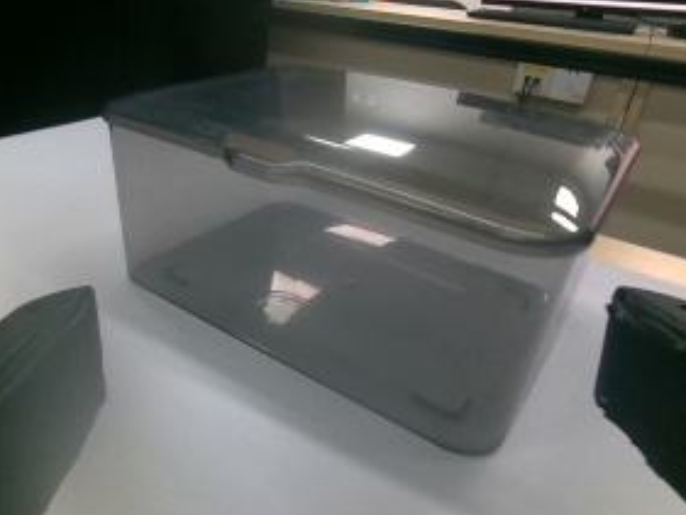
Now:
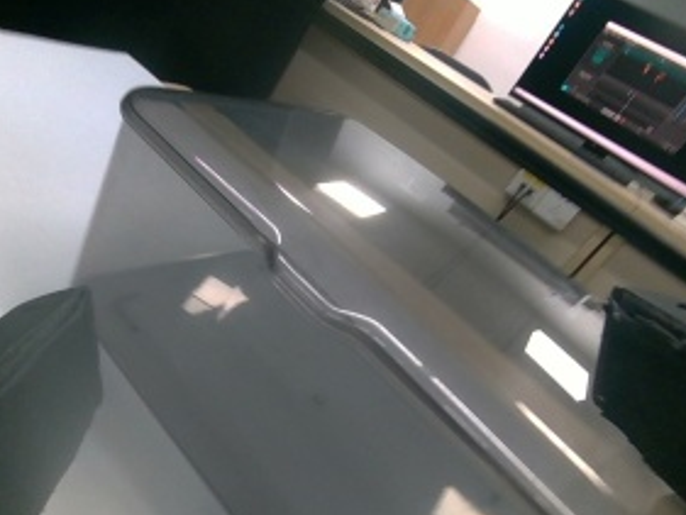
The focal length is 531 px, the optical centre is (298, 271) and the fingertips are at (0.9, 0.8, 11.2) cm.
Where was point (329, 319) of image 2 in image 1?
[280, 177]
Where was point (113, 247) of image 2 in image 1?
[147, 231]
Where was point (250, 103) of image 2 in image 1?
[218, 80]
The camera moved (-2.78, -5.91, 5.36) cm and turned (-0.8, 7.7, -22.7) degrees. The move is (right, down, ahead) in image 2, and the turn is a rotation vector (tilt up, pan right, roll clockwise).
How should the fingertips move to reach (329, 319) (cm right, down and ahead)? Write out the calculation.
Match in image 1: (280, 177)
Lens distortion: small
Without the rotation = (280, 177) rotated by (0.8, -7.7, 22.7) degrees = (249, 155)
Shift in y = 155 - 319 = -164 px
Pixels from centre = 155 - 271 = -116 px
Depth = (focal length * move down - pixels from centre * move ahead) / shift = (531 * (-5.91) - (-116) * 5.36) / (-164) = (-3138.21 - (-621.76)) / (-164) = -2516.45 / (-164) = 15.3 cm
Right of the camera = (x - centre x) * depth / focal length = (329 - 298) * 15.3 / 531 = 0.9 cm
Down from the camera = (y - centre y) * depth / focal length = (319 - 271) * 15.3 / 531 = 1.4 cm
Offset = (right, down, depth) - fingertips = (0.9, 1.4, 15.3) - (0.9, 0.8, 11.2) = (0.0, 0.6, 4.1) cm
Between the fingers? no
